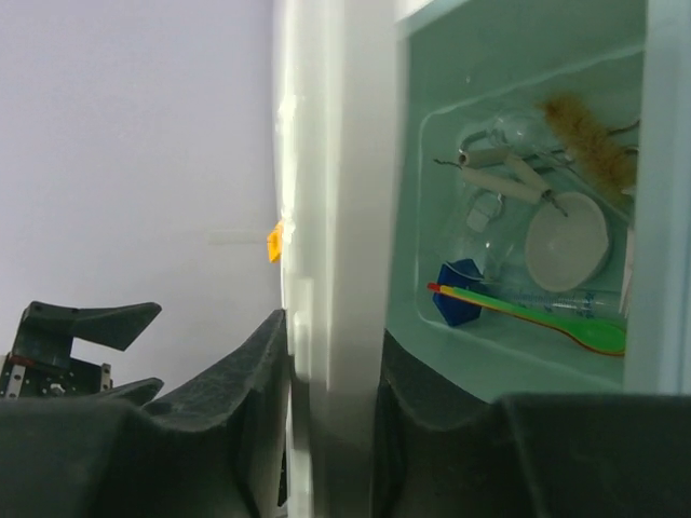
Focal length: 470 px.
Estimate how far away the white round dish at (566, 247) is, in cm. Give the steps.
Actual span ≈ 6.9 cm
Edges: (526, 268), (604, 216)
Apparent span = √((604 - 526)² + (268 - 216)²) = 94 px
Depth = focal length × actual span / apparent span = 470 × 6.9 / 94 = 34.5 cm
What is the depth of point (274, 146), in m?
0.875
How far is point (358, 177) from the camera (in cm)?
8.4
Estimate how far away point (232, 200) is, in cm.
84.9
